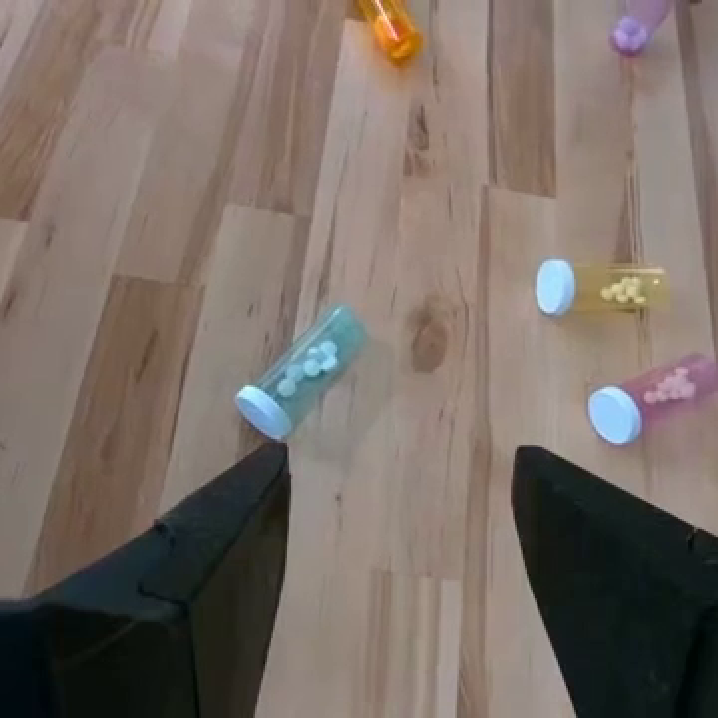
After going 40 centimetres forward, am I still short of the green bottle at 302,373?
no
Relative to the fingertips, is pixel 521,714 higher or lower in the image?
lower
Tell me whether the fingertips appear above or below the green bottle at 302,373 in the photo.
below
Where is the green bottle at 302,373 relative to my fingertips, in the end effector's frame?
left: 3.4 centimetres; down: 4.5 centimetres; forward: 16.7 centimetres
